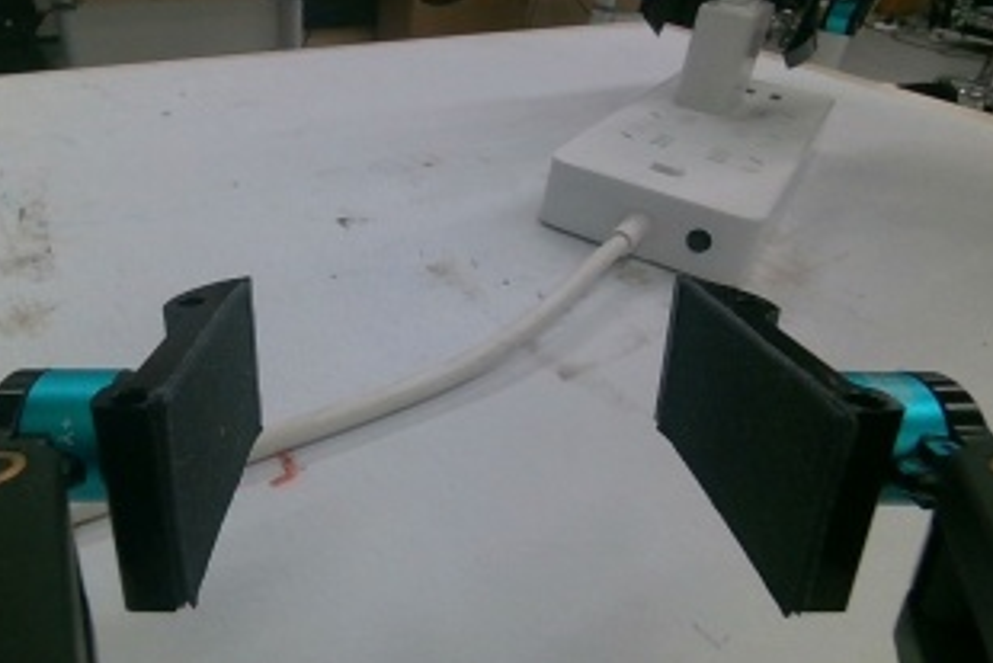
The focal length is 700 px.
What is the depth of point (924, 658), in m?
0.069
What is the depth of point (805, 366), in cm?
8.0
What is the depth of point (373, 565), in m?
0.157
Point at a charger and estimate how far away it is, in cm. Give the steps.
Position in the image: (722, 52)
Endpoints: (691, 45), (753, 61)
Apparent size = sqrt((753 - 691)**2 + (61 - 45)**2) = 64 px
Physical size ~ 3.1 cm
Distance = focal length * physical size / apparent size = 700 * 3.1 / 64 = 33.9 cm
